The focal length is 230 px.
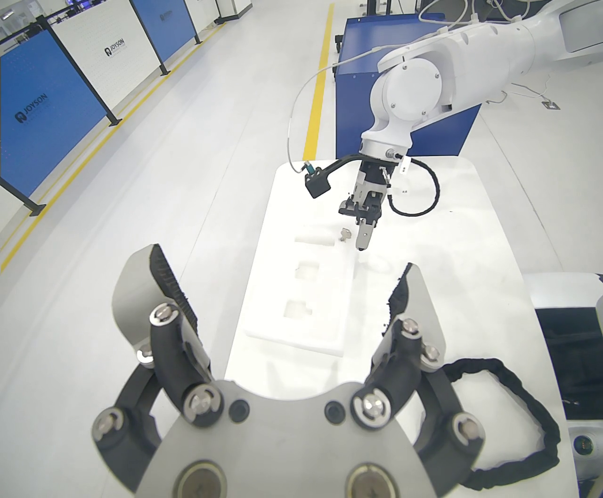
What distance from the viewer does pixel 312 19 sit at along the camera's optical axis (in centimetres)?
362.7

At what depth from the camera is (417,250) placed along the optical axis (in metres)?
0.520

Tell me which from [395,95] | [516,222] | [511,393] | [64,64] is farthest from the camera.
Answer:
[64,64]

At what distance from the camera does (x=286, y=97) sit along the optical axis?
7.497 feet

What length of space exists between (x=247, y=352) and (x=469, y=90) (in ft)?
1.847

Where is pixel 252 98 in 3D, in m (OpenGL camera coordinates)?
(-0.388, 1.665, -2.388)

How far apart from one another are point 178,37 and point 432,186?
201.28 inches

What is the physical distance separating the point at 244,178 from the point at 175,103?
1.933 metres

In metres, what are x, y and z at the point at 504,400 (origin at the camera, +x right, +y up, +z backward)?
(0.359, -0.244, -0.341)

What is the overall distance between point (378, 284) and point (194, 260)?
117.4 cm

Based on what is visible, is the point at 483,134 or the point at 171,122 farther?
the point at 171,122

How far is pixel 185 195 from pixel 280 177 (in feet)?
4.101

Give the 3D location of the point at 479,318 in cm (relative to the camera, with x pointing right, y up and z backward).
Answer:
(37.0, -12.7, -41.8)

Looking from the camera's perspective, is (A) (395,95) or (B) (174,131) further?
(B) (174,131)

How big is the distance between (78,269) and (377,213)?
6.470 ft

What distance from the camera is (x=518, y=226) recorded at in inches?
46.20

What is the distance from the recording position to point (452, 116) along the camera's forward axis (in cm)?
62.3

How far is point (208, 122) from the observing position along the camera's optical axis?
2.266 metres

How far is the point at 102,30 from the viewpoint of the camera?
7.775 ft

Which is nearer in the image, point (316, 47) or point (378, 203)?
point (378, 203)

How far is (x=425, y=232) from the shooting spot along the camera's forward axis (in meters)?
0.543

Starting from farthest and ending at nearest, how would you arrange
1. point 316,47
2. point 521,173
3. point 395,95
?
point 316,47, point 521,173, point 395,95

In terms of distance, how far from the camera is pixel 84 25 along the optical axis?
2150 millimetres
